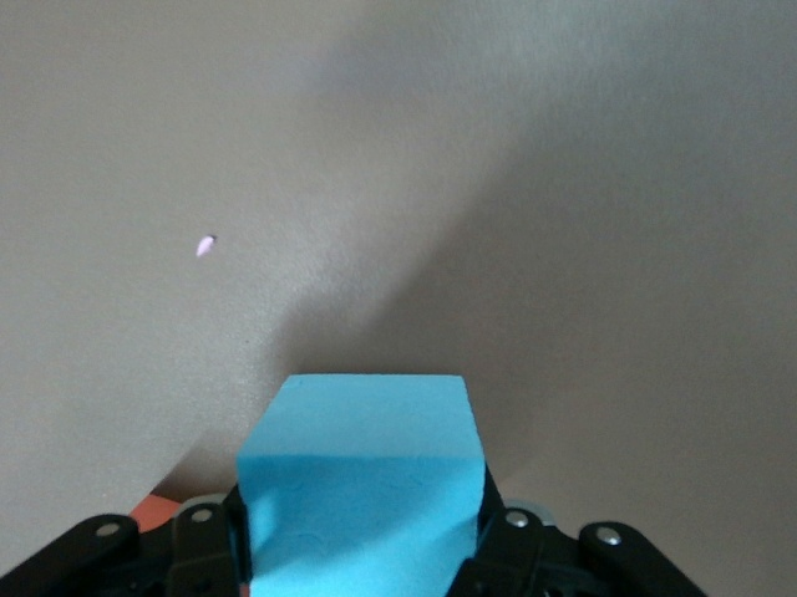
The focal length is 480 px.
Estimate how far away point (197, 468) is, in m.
0.18
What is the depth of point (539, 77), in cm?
15.6
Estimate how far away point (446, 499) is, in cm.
11.5
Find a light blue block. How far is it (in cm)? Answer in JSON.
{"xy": [361, 467], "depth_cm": 11.4}
